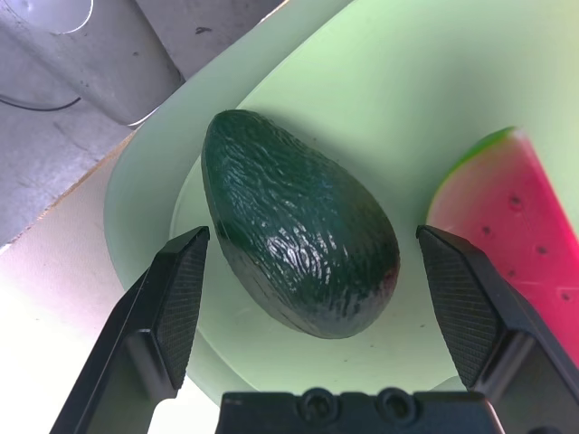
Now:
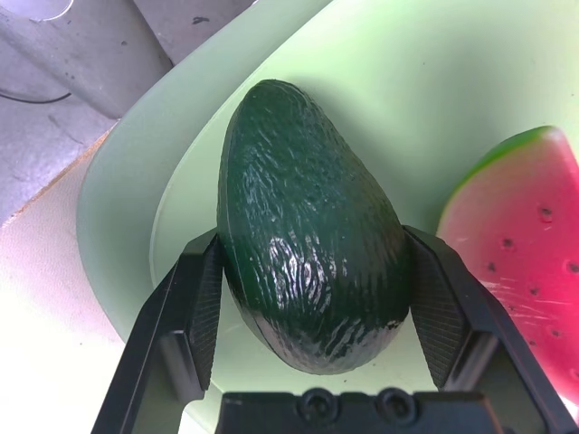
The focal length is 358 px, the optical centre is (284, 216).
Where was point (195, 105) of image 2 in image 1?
[210, 110]
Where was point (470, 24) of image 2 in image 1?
[456, 38]
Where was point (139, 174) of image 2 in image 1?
[159, 171]
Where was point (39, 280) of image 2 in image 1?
[68, 268]
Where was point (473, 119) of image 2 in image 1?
[459, 123]
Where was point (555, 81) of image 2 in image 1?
[532, 89]
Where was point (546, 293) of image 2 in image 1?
[521, 274]
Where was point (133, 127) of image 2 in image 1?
[155, 129]
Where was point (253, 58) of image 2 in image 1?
[261, 69]
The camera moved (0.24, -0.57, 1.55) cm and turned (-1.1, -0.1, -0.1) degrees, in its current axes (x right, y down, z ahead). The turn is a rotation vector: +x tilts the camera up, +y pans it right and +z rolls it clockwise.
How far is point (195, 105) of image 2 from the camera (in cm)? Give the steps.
Match in image 1: (210, 110)
Lens distortion: small
Without the rotation = (210, 110) rotated by (1.1, 0.1, 0.1) degrees = (210, 102)
Disparity in x = 210 - 195 = 15 px
Pixels from centre = 210 - 284 = -74 px
Depth = (focal length · move right - pixels from centre · move ahead) / disparity = (358 · 0.24 - (-74) · 1.55) / 15 = (85.92 - (-114.7)) / 15 = 200.62 / 15 = 13.4 cm
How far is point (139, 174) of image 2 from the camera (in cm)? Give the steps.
Match in image 1: (159, 171)
Lens distortion: small
Without the rotation = (159, 171) rotated by (1.1, 0.1, 0.1) degrees = (159, 164)
Disparity in x = 159 - 139 = 20 px
Pixels from centre = 159 - 284 = -125 px
Depth = (focal length · move right - pixels from centre · move ahead) / disparity = (358 · 0.24 - (-125) · 1.55) / 20 = (85.92 - (-193.75)) / 20 = 279.67 / 20 = 14.0 cm
